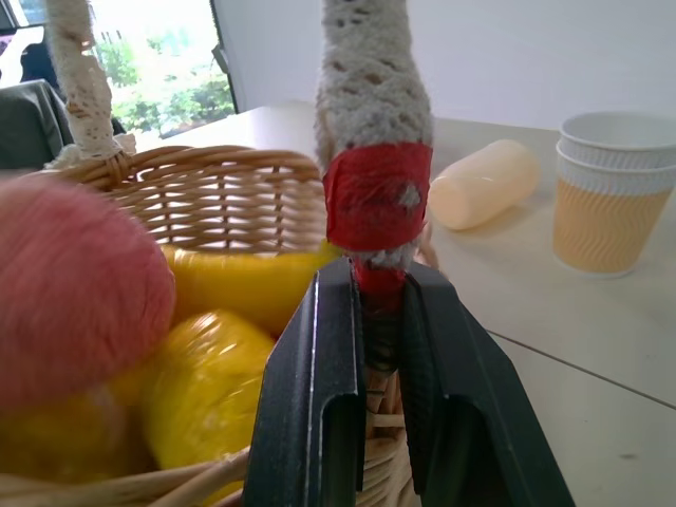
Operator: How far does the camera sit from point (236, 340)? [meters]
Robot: 0.150 m.
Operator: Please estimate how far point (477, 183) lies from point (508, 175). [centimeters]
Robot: 3.3 cm.
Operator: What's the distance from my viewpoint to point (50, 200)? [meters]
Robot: 0.122 m.
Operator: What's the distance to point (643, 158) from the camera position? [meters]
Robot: 0.247 m.
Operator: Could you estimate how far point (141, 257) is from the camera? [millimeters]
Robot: 135 mm.
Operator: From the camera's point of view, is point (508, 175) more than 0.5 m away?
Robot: No.
